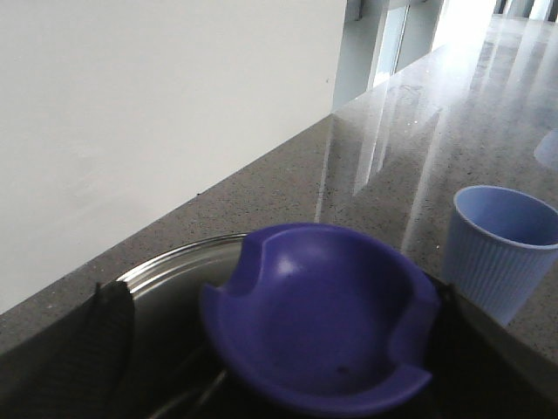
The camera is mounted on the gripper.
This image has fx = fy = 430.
Question: What depth would a depth sensor at the camera report for the blue bowl near (320, 319) in millimeters?
Answer: roughly 114 mm

Question: Quick check: fingertips to the pale blue cup near (500, 255), along the approach axis, how far in millimeters?
Answer: roughly 173 mm

Question: The blue bowl near (320, 319), left or right of the fingertips, and how much in millimeters?
Answer: right 11 mm

Question: With respect to the gripper, is the pale blue cup near (500, 255) located on the left or on the right?
Answer: right

